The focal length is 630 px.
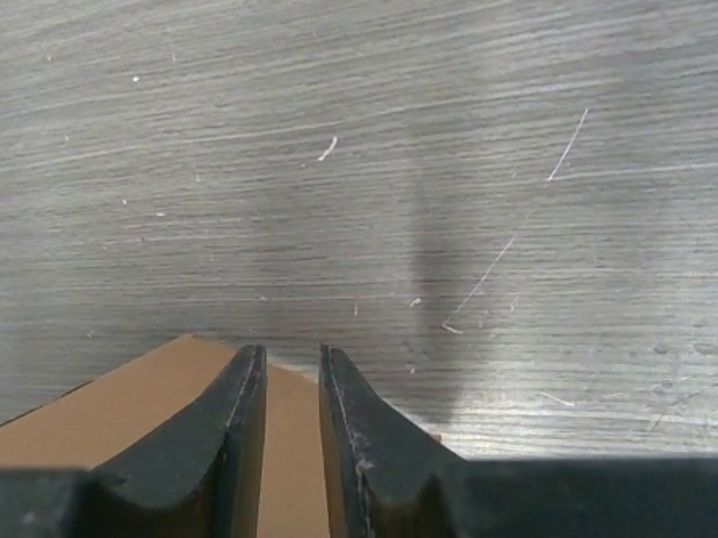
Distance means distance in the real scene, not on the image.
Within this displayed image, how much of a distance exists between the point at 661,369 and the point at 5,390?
324 millimetres

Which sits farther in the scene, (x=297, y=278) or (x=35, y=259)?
(x=35, y=259)

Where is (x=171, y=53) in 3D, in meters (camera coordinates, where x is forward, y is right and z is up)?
(0.278, -0.085, 0.098)

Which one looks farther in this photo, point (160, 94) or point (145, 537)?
point (160, 94)

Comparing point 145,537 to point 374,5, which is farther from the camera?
point 374,5

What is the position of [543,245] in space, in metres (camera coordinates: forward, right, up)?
(0.243, 0.068, 0.009)

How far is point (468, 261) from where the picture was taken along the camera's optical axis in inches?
9.89

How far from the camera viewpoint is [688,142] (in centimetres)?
22.5

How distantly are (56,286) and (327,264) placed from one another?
151 millimetres

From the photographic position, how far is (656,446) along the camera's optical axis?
0.239 meters

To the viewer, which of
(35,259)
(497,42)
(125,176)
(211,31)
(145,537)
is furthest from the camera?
(35,259)

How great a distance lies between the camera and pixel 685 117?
225 millimetres

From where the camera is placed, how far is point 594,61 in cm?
23.0

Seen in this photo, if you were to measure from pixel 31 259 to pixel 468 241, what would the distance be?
0.225 m

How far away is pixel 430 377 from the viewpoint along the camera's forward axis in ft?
0.856

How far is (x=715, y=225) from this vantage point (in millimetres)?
226

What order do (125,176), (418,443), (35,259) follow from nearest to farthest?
(418,443)
(125,176)
(35,259)

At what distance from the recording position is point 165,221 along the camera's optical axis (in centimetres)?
28.9

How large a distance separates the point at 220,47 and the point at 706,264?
208mm

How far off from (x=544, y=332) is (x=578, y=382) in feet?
0.073

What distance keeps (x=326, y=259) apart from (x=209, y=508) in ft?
0.655

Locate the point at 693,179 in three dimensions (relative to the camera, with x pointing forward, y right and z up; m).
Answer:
(0.226, 0.114, 0.031)

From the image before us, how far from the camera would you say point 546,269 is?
24.3cm
